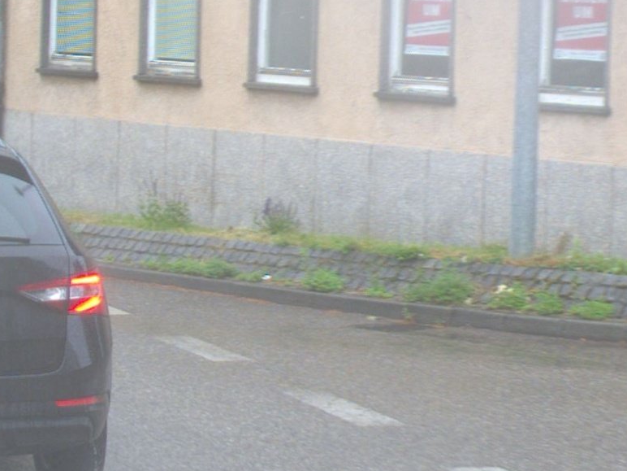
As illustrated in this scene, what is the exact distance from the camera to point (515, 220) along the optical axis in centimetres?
2373

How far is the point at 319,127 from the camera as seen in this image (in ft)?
84.1

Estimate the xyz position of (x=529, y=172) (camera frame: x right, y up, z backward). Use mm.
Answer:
(1837, 527, -23633)

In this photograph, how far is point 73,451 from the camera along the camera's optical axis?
9.78 metres

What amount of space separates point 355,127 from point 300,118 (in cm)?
75

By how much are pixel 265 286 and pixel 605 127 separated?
12.9 feet

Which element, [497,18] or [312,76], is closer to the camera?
[497,18]

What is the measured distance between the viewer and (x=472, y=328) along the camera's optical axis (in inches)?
728

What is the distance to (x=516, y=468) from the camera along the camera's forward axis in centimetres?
1215

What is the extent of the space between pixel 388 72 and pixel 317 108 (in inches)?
38.5

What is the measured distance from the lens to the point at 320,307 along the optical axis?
1989 centimetres

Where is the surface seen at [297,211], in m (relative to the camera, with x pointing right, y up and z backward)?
(-0.13, 0.20, -22.96)

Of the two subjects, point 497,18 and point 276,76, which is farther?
point 276,76

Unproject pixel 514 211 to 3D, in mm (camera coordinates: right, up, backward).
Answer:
(1715, 199, -23750)

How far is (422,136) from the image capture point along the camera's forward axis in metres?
24.6

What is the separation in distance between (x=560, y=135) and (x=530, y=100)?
403 cm

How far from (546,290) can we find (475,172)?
5596mm

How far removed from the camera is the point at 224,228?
23.0m

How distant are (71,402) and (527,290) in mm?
9082

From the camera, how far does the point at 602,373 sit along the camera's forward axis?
1583cm
